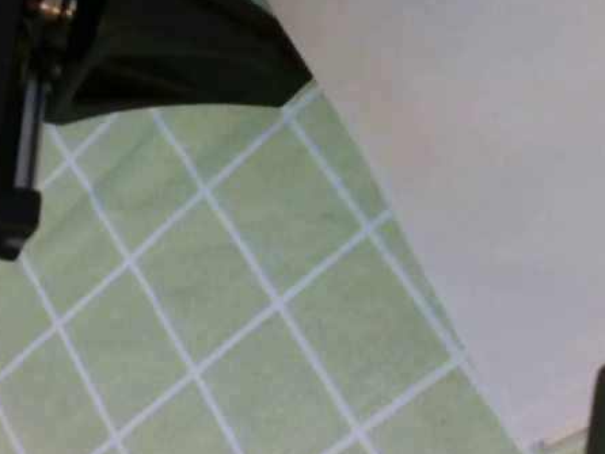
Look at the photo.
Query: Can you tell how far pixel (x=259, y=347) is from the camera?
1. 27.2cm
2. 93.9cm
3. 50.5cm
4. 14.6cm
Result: 1
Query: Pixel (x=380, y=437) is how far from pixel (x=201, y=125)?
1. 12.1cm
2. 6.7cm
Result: 1
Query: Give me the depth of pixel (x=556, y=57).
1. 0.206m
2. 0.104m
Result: 1
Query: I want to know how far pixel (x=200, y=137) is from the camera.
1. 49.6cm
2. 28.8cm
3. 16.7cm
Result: 2
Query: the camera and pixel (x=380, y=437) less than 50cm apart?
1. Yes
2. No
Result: 1
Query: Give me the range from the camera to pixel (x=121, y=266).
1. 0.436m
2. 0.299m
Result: 2
